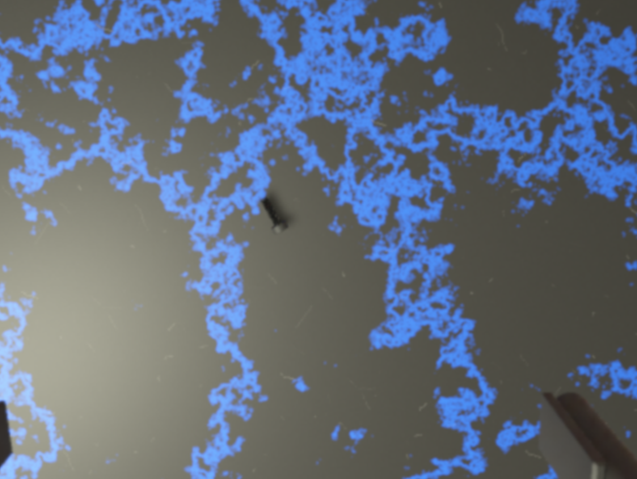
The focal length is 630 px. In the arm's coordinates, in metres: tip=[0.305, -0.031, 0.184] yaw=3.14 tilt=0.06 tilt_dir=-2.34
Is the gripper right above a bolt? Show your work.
Bolt: pixel (274, 217)
Spot straight below the gripper: (281, 222)
Offset right in the picture ≈ -0.004 m
Offset up in the picture ≈ 0.003 m
Picture right, in the arm's axes = (cos(yaw), sin(yaw)) = (cos(3.14), sin(3.14)) = (-1.000, 0.002)
Picture up, in the arm's axes = (-sin(yaw), cos(yaw)) = (-0.002, -1.000)
Move = offset right × picture right + offset up × picture up = -0.004 × (-1.000, 0.002) + 0.003 × (-0.002, -1.000) = (0.004, -0.003) m
Target = tip + move = (0.305, -0.031) + (0.004, -0.003) = (0.309, -0.034) m
Length of the move = √(0.004² + (-0.003)²) = 0.005 m
Lined up (within 0.02 m)? 0.005 < 0.02, so yes
